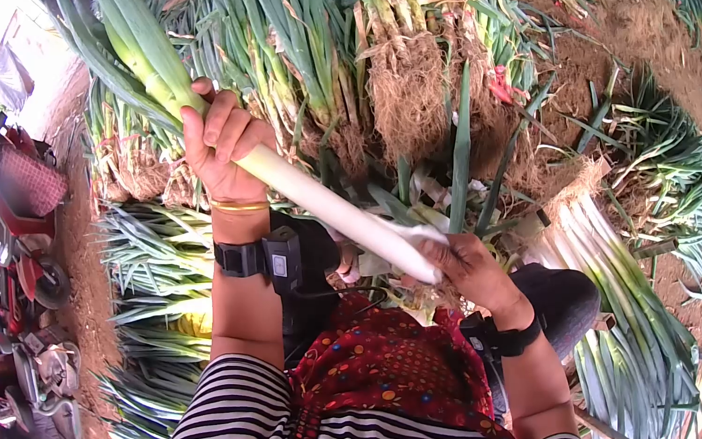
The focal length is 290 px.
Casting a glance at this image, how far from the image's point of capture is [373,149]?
806 millimetres

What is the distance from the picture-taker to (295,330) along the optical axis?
444mm

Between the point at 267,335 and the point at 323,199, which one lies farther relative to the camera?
the point at 267,335

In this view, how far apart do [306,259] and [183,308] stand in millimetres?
793

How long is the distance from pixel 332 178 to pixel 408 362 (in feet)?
1.90

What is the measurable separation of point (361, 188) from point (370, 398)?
61.8 centimetres

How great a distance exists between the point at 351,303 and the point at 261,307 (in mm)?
293

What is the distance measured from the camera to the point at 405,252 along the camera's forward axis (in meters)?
0.28

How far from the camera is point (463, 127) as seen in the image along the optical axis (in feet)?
1.98

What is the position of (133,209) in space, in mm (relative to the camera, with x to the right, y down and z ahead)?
(-950, -36, 997)

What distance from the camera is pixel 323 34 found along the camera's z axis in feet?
2.24

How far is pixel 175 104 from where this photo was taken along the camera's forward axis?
20.4 centimetres

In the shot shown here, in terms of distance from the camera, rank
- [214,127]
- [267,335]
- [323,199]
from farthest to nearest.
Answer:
1. [267,335]
2. [323,199]
3. [214,127]

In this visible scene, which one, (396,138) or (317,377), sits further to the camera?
(396,138)

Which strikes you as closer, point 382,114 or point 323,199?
point 323,199

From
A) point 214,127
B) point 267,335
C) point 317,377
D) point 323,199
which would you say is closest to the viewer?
point 214,127

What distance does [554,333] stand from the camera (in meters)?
0.34

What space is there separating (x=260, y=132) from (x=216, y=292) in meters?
0.19

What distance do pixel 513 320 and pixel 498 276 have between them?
55 mm

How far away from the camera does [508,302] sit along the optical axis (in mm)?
262

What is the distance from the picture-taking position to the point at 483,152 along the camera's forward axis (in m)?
0.69

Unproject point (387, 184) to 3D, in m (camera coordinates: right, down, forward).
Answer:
(0.106, -0.101, 0.823)

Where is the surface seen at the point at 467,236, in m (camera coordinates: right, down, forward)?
(0.121, 0.018, 0.283)
